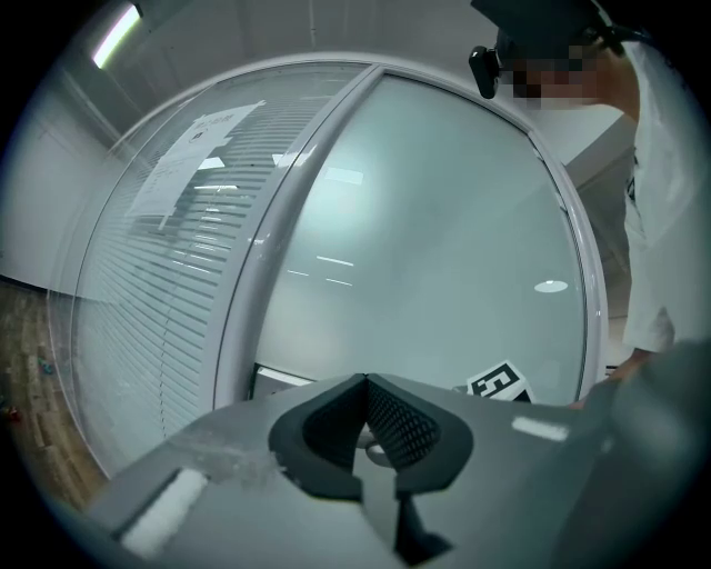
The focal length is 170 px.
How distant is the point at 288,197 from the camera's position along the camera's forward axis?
24.4 centimetres

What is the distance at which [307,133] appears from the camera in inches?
10.52

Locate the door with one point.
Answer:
[444, 277]
